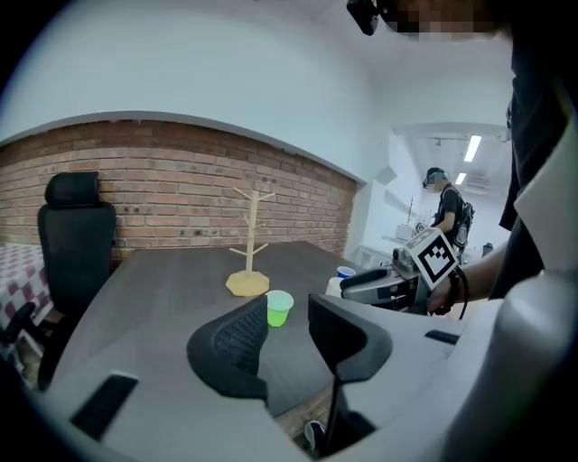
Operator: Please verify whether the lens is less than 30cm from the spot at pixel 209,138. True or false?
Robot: False.
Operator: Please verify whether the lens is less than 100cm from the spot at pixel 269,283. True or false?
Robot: True.
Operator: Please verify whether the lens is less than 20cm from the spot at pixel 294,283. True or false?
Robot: False.
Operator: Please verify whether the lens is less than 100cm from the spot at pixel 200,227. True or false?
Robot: True.
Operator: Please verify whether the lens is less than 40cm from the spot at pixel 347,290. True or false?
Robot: True.
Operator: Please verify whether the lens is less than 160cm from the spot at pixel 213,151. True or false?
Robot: True.
